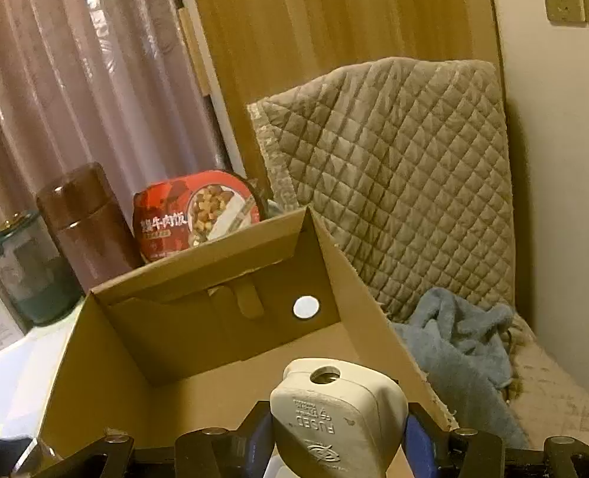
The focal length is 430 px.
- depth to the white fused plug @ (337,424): 114 mm.
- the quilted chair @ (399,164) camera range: 686 mm.
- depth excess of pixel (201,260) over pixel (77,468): 297 mm.
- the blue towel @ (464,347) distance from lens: 648 mm.
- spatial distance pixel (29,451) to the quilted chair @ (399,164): 632 mm.
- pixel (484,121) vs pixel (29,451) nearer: Pixel (29,451).
